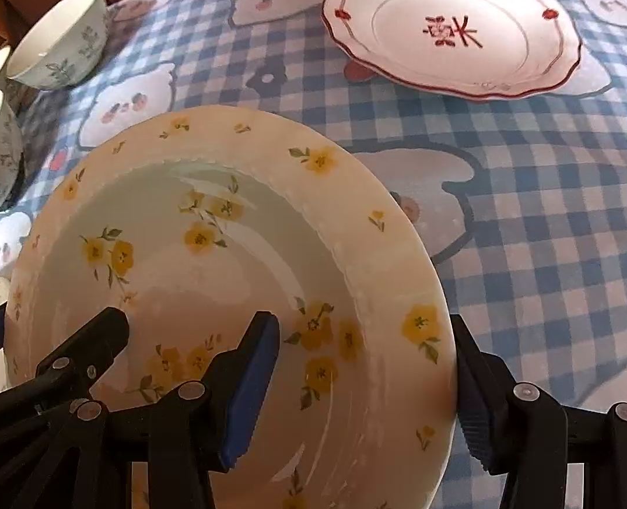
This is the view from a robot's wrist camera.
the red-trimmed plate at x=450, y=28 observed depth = 21 cm
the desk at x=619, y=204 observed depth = 16 cm
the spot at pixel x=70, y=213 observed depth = 14 cm
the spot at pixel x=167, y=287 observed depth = 15 cm
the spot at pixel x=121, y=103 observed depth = 25 cm
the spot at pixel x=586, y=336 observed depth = 14 cm
